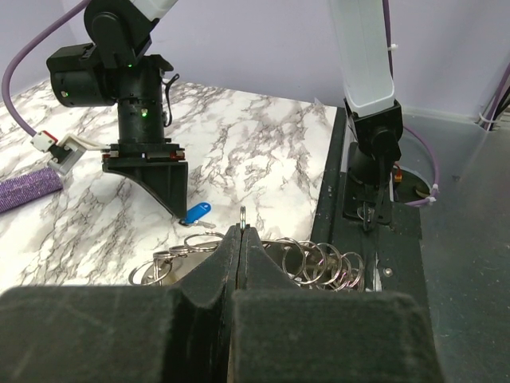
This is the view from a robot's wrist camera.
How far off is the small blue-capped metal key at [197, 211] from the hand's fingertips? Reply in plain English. The small blue-capped metal key at [197, 211] sits 32.2 centimeters from the gripper's fingertips.
